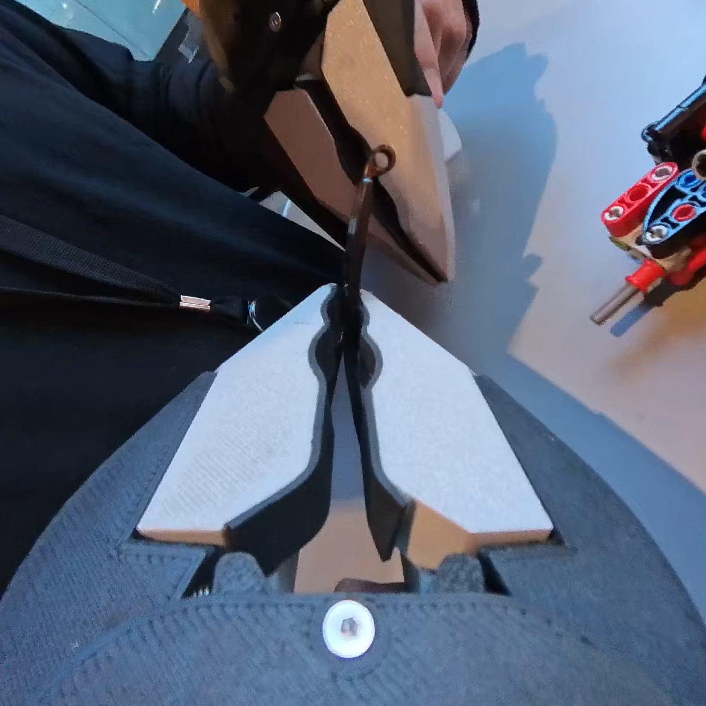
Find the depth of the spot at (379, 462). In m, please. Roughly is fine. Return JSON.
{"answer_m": 0.08}
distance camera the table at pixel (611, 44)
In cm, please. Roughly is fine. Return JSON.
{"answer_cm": 20}
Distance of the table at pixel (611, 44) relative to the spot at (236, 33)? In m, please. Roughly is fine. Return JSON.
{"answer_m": 0.17}
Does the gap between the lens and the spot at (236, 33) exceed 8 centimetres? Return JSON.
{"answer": true}
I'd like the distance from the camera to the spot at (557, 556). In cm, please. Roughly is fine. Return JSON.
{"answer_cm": 6}
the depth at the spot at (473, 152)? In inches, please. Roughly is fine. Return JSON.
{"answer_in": 10}
